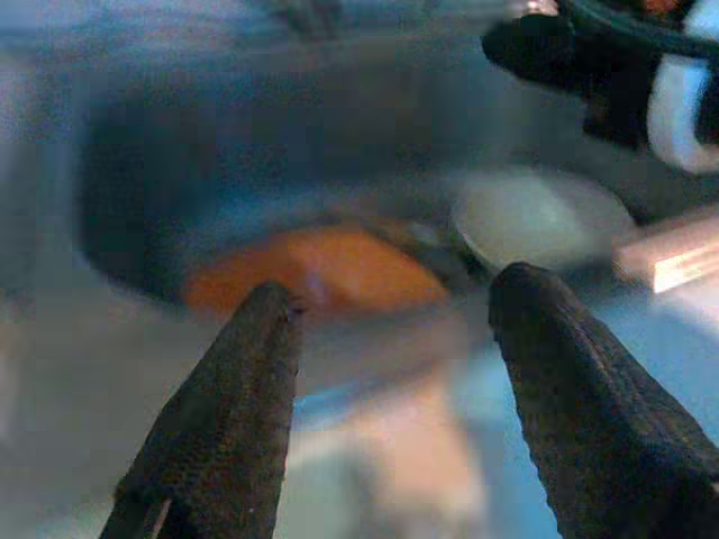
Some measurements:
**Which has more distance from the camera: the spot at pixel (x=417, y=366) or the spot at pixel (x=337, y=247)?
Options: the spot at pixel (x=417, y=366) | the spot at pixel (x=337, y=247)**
the spot at pixel (x=337, y=247)

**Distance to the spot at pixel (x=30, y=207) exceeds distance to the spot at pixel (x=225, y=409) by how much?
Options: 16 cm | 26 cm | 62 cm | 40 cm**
16 cm

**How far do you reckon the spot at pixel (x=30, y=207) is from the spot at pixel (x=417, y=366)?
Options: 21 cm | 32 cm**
21 cm

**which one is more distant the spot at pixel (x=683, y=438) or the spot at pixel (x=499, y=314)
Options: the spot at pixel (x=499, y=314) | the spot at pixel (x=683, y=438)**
the spot at pixel (x=499, y=314)

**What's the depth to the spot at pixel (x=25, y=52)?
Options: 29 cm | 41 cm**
41 cm

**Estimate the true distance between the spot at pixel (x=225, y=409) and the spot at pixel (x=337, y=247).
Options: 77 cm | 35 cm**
35 cm

